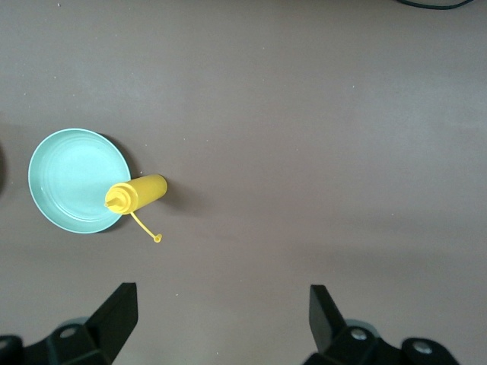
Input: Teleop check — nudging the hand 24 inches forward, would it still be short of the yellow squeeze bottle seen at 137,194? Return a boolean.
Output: False
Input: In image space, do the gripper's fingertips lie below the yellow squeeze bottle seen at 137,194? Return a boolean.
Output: True.
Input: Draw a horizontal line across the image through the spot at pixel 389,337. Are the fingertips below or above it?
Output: The fingertips appear above the spot at pixel 389,337 in the image.
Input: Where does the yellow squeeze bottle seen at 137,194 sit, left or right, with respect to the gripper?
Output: Hmm, left.
